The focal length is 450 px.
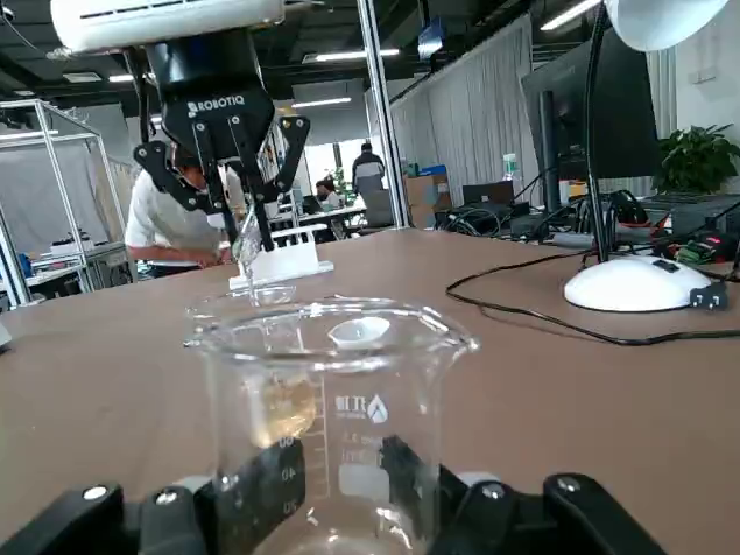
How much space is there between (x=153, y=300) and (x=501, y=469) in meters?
0.916

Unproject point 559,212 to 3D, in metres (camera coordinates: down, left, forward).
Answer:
(-0.158, -0.462, 1.094)

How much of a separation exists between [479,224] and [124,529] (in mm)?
1124

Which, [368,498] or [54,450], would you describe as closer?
[368,498]

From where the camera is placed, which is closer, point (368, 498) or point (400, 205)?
point (368, 498)

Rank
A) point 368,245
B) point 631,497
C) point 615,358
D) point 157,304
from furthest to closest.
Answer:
1. point 368,245
2. point 157,304
3. point 615,358
4. point 631,497

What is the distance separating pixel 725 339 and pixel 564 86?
95.9cm

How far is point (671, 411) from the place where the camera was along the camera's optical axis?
272mm

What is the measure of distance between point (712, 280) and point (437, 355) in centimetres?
48.8

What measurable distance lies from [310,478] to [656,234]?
79.1 centimetres

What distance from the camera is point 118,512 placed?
4.08 inches

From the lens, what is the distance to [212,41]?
12.35 inches

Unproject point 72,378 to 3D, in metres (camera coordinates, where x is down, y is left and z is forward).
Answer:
(0.120, 0.352, 0.532)

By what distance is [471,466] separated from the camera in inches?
9.90

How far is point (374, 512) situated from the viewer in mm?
118

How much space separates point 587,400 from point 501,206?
0.949m

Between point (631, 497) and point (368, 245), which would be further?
point (368, 245)

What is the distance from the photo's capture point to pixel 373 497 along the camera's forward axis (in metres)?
0.118

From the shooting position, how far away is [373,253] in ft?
3.619

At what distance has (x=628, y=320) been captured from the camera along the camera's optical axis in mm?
421

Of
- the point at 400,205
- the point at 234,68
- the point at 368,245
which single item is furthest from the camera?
the point at 400,205

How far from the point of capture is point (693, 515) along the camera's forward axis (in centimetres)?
19.5

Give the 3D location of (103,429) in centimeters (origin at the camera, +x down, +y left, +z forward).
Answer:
(12.9, 22.7, 38.1)
